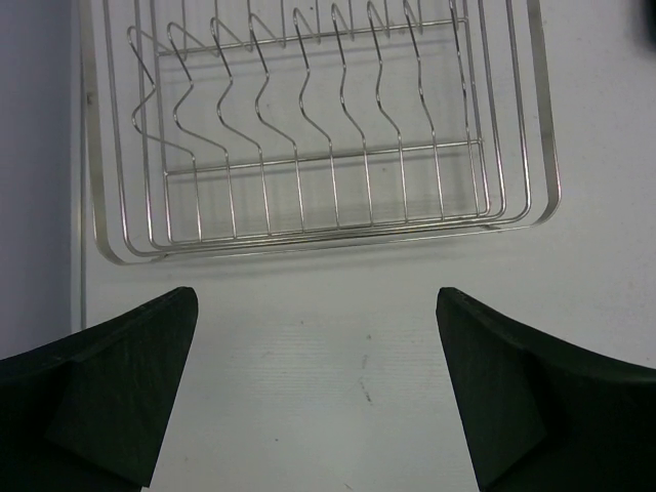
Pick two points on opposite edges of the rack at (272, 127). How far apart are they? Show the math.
Real size ≈ 43.6 cm
Edge pixels: (87, 132), (549, 100)
Apparent size = √((549 - 87)² + (132 - 100)²) = 463 px
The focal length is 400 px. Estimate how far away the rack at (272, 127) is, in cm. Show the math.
Depth = focal length · real size / apparent size = 400 · 43.6 / 463 = 37.7 cm
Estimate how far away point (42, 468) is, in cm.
7.3
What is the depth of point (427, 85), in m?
0.37
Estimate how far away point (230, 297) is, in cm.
36.8
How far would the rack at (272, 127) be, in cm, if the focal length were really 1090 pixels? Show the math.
Depth = focal length · real size / apparent size = 1090 · 43.6 / 463 = 102.6 cm
